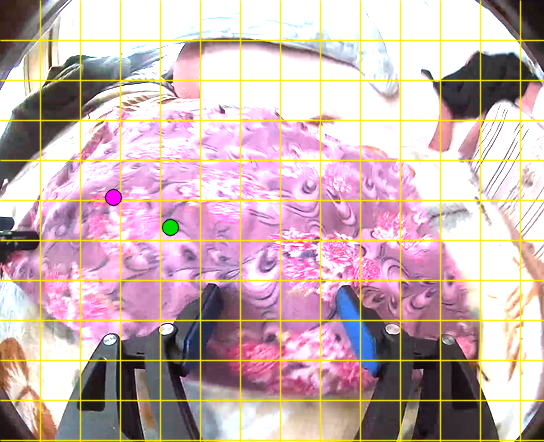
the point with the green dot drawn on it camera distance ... 12.5 centimeters
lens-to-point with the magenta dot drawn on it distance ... 13.4 centimeters
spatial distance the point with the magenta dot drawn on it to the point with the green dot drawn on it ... 7.1 centimeters
